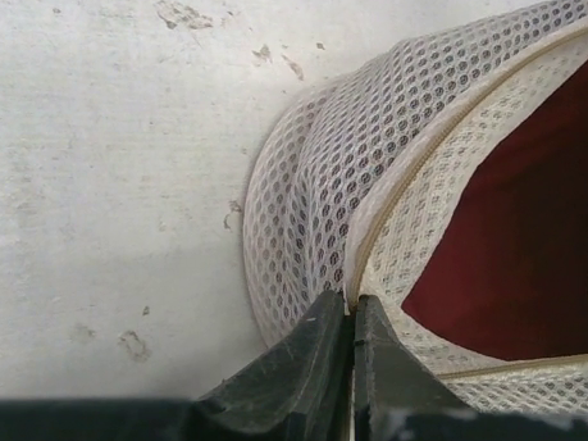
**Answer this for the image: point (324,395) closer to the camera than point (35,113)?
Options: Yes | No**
Yes

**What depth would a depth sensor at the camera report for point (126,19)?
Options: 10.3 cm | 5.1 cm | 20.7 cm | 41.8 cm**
20.7 cm

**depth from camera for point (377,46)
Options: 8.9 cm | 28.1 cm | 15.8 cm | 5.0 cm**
28.1 cm

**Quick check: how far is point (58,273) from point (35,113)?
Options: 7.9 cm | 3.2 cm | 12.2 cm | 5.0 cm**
5.0 cm

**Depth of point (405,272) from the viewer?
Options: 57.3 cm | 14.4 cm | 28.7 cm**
14.4 cm

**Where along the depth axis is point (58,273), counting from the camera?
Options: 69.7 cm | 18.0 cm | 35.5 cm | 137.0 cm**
18.0 cm

